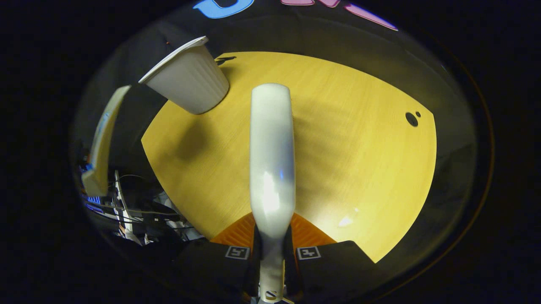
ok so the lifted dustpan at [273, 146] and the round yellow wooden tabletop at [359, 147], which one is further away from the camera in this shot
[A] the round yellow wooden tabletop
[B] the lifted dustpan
A
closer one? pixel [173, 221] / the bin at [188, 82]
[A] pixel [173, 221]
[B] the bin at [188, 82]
B
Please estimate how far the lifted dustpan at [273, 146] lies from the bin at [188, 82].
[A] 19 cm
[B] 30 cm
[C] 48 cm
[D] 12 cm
B
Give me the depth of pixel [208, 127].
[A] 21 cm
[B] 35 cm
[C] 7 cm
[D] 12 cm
B
